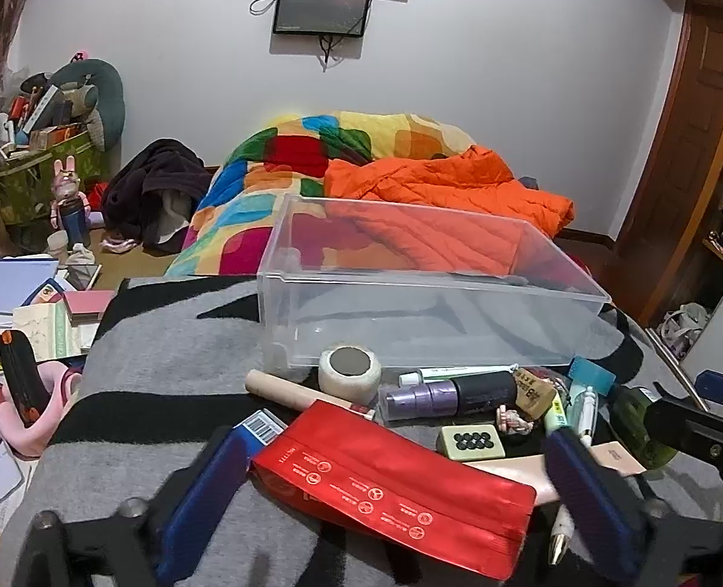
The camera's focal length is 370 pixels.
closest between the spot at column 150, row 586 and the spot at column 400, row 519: the spot at column 150, row 586
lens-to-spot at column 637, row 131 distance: 1.740 metres
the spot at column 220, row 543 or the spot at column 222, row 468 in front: the spot at column 222, row 468
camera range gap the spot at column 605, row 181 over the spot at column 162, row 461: 1.796 metres
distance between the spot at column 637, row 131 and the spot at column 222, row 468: 2.690 metres
